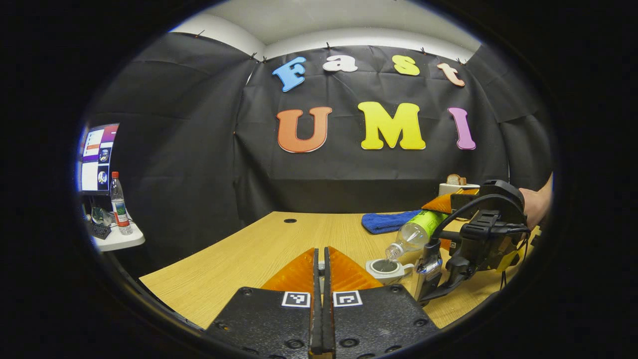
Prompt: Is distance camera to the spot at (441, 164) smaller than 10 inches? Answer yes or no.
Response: no

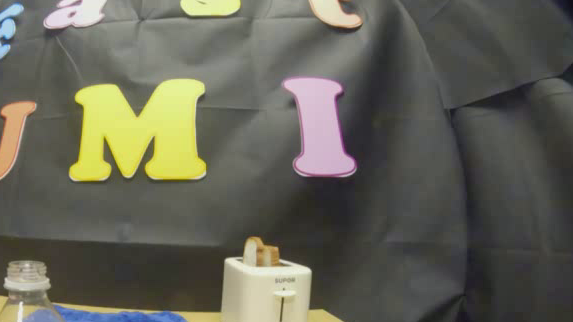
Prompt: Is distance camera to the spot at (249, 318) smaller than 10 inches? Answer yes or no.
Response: no

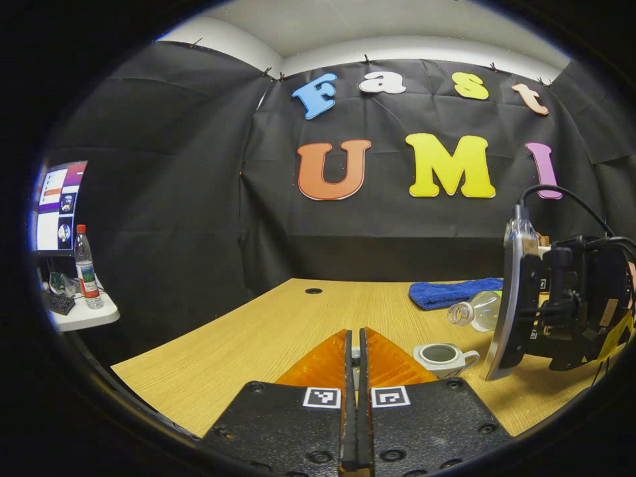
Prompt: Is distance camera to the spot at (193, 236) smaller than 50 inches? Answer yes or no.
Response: yes

